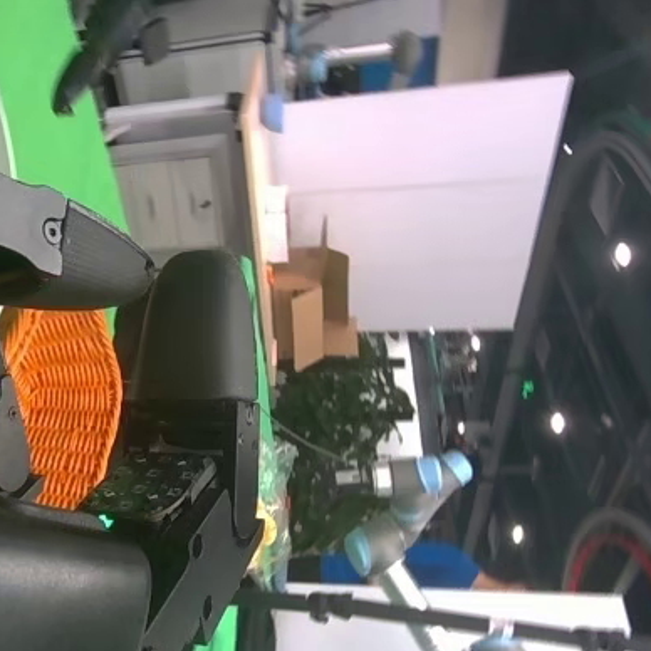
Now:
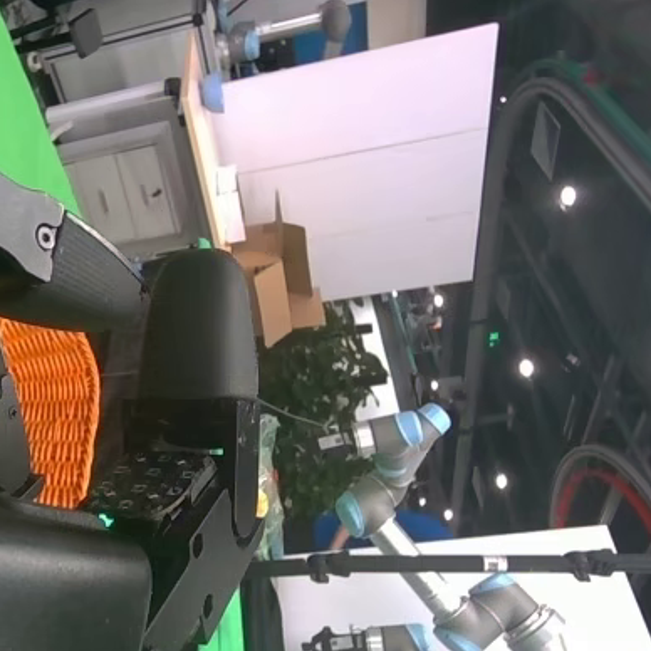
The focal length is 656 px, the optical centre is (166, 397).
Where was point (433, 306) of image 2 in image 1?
[470, 347]
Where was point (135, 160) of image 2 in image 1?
[188, 169]
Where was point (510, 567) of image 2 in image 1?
[516, 633]
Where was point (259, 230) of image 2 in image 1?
[302, 254]
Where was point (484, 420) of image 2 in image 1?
[507, 469]
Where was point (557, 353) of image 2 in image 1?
[591, 412]
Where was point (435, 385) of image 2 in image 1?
[462, 427]
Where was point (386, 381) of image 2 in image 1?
[412, 418]
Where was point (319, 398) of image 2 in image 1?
[342, 426]
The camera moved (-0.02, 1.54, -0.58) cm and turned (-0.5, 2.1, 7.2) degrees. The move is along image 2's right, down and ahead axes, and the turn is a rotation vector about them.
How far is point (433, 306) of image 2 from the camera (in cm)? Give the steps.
Same point in image 1: (470, 347)
Lens distortion: small
With the camera's turn undone = (470, 347) rotated by (0.5, -2.1, -7.2) degrees = (433, 306)
Shift in x = 433 - 433 = 0 px, too small to triangulate
Estimated depth ~ 454.5 cm
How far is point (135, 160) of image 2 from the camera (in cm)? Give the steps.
Same point in image 1: (188, 169)
Lens distortion: small
With the camera's turn undone = (188, 169) rotated by (0.5, -2.1, -7.2) degrees = (135, 163)
Shift in y = 163 - 160 = 3 px, too small to triangulate
Estimated depth ~ 219.2 cm
